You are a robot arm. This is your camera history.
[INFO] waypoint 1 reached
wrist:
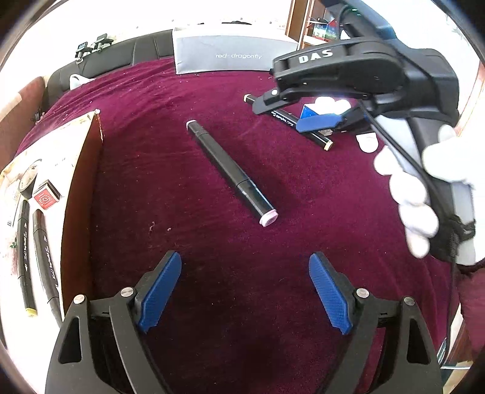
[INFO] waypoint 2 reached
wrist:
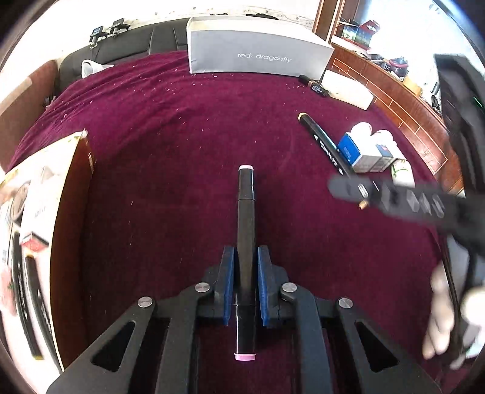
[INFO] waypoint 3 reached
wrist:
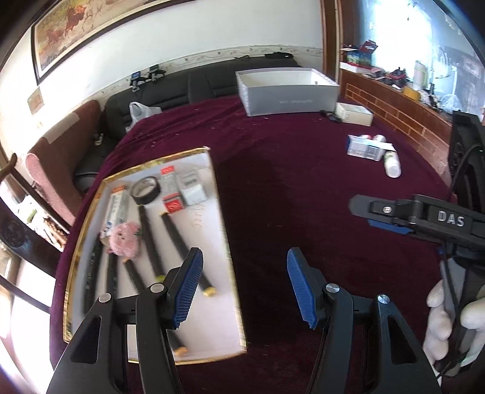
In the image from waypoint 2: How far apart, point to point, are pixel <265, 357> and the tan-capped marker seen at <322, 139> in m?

0.217

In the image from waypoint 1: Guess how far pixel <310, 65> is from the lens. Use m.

0.080

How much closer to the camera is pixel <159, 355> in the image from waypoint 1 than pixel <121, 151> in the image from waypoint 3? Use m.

0.360

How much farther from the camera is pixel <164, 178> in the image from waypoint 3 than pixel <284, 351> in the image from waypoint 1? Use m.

0.200

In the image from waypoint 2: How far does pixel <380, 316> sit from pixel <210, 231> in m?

0.163

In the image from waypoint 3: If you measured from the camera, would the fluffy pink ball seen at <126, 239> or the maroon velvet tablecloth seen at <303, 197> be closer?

fluffy pink ball

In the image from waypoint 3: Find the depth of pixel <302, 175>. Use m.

0.304

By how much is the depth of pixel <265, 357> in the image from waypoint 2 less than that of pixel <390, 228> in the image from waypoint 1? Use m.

0.059

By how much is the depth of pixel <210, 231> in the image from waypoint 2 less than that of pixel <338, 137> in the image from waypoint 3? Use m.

0.256

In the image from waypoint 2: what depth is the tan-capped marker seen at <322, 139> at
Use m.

0.193

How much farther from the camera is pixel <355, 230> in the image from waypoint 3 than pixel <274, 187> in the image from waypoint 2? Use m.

0.060

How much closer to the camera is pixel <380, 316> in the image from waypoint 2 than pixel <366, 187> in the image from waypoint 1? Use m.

0.073

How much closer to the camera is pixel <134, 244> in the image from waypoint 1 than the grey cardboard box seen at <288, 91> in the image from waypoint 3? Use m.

0.308

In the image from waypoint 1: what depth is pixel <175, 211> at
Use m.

0.137

